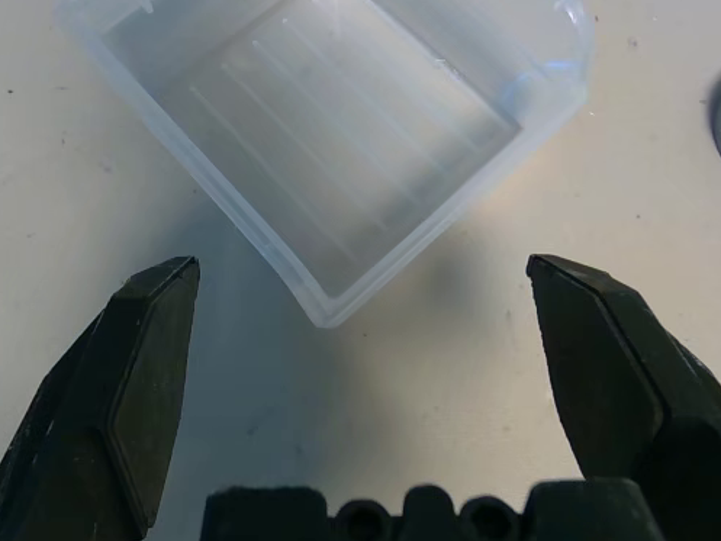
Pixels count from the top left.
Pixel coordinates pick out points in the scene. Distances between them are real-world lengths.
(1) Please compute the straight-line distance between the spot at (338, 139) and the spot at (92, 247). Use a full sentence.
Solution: The distance separating the spot at (338, 139) and the spot at (92, 247) is roughly 8.7 centimeters.
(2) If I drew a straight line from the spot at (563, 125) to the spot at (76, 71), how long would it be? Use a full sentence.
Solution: The real-world distance between the spot at (563, 125) and the spot at (76, 71) is approximately 16.8 centimeters.
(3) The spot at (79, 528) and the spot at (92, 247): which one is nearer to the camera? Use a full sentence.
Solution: Of the spot at (92, 247) and the spot at (79, 528), the one nearer the lens is the spot at (79, 528).
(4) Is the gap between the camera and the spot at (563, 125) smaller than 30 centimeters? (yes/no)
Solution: yes
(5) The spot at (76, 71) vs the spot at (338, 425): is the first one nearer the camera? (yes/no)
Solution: no
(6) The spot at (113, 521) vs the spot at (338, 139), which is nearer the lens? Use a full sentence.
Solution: Of the spot at (338, 139) and the spot at (113, 521), the one nearer the lens is the spot at (113, 521).
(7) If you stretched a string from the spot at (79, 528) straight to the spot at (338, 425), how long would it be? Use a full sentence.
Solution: The actual distance between the spot at (79, 528) and the spot at (338, 425) is close to 9.8 centimeters.
